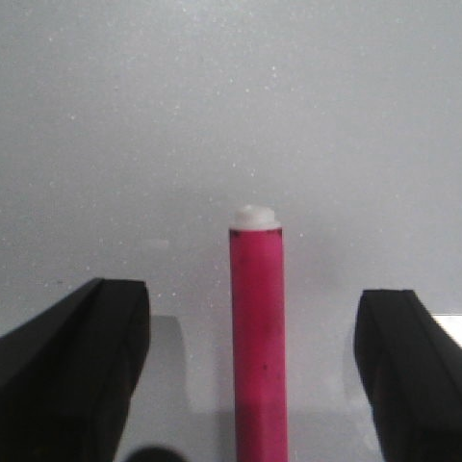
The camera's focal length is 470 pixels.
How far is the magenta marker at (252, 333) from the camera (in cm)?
13.8
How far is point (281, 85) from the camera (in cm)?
14.8
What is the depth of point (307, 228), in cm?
14.9
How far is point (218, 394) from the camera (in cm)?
14.9
